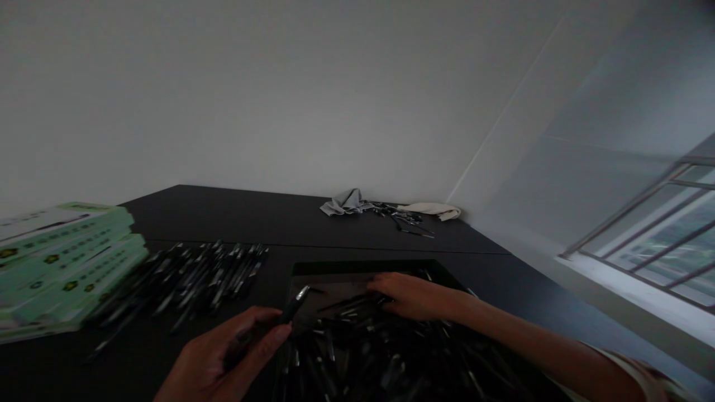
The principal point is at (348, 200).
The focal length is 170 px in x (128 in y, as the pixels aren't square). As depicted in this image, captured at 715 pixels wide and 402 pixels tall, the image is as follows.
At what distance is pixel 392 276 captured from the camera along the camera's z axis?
0.897ft

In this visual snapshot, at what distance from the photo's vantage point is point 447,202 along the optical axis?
92.3 centimetres

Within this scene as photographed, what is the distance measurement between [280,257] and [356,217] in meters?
0.333

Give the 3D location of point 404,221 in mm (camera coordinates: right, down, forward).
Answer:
(222, 111, 682)

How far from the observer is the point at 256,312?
0.160 meters

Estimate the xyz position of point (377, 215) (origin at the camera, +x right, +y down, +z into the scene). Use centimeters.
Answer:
(11.8, 8.1, 70.3)

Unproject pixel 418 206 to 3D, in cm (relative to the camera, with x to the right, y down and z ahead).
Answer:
(34.8, 4.0, 85.5)

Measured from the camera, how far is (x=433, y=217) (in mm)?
785

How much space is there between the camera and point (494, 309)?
0.204 m

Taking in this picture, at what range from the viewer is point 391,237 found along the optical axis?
57.7 cm

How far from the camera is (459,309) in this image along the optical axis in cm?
20.5

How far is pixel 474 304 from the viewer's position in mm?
208

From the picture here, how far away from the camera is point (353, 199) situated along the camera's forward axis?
0.730 meters
